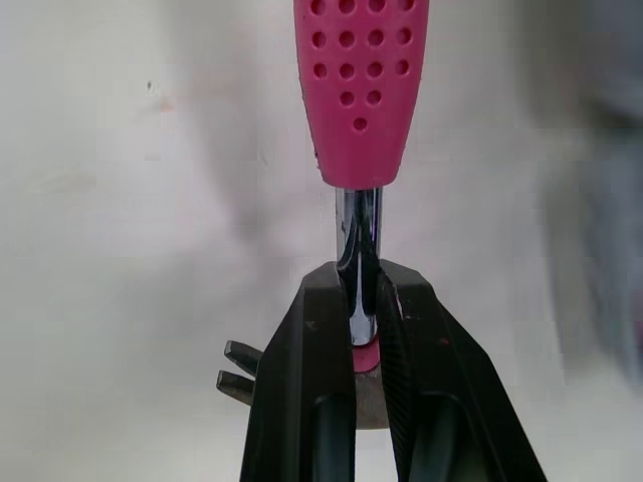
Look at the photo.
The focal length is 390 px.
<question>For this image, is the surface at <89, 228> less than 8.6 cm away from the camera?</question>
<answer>No.</answer>
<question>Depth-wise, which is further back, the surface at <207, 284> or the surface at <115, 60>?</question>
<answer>The surface at <207, 284>.</answer>
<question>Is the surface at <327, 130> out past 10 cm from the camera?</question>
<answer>No.</answer>
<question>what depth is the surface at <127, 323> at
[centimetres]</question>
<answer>Approx. 12.6 cm.</answer>
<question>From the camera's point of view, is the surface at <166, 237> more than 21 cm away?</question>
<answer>No.</answer>
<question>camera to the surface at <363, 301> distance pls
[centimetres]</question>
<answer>Approx. 9.6 cm.</answer>
